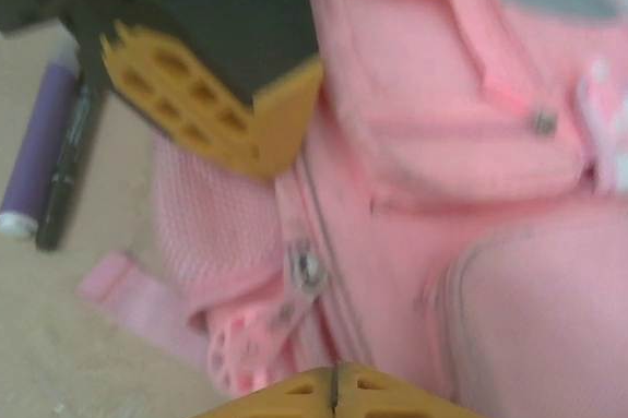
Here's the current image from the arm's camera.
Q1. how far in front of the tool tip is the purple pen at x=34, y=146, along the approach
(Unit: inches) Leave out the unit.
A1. 5.1

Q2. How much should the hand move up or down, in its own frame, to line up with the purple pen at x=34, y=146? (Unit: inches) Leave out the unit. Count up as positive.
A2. 0.8

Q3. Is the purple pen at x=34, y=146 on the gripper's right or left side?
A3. left

